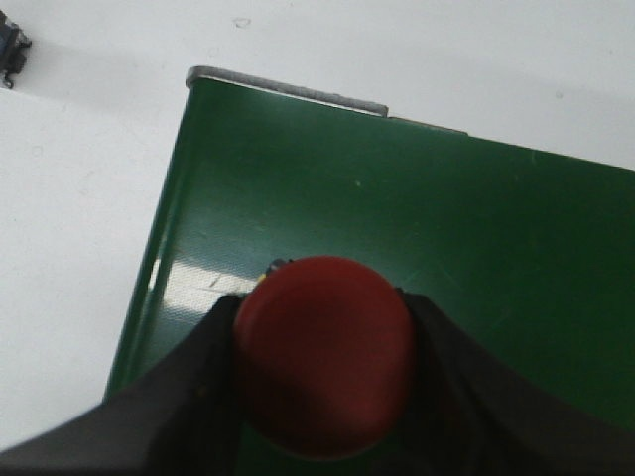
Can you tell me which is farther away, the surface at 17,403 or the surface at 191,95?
The surface at 17,403
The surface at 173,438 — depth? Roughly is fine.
~6 centimeters
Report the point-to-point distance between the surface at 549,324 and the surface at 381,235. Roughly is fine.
~7 centimeters
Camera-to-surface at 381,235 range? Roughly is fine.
~18 centimeters
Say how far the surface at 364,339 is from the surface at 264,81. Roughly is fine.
~13 centimeters
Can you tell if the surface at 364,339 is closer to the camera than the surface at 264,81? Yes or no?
Yes
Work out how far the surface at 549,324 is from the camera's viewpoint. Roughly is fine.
~18 centimeters
